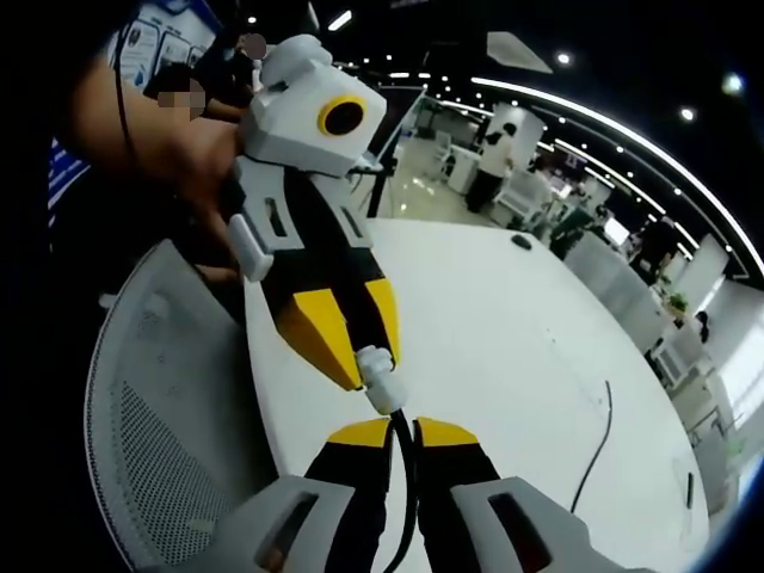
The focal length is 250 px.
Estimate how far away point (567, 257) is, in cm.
97.8
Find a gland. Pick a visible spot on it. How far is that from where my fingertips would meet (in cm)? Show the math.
Where the fingertips would meet: at (400, 412), depth ≈ 12.5 cm
Gland: at (375, 369), depth ≈ 10.8 cm
Forward = object depth - fingertip depth = 10.8 - 12.5 = -1.7 cm
Right of the fingertips ≈ -1.2 cm
Down from the fingertips ≈ -3.0 cm
Distance = sqrt(forward^2 + right^2 + down^2) = sqrt((-1.7)^2 + (-1.2)^2 + (-3.0)^2) = 3.7 cm
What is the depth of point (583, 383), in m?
0.430
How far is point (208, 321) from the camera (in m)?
0.270
